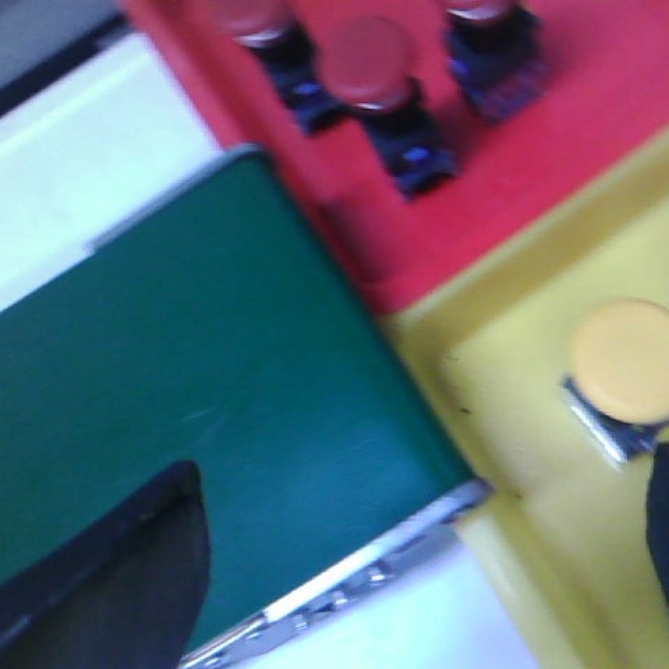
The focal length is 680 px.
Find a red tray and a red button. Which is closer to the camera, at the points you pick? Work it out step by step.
Red tray: pixel (633, 63), depth ≈ 32.5 cm
Red button: pixel (365, 56), depth ≈ 25.9 cm
Depths: 25.9 < 32.5
Closer to the camera: red button
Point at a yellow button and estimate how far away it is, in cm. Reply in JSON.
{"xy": [636, 358], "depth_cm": 21.2}
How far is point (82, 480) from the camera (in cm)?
23.5
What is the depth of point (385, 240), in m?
0.319
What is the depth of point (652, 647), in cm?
24.7
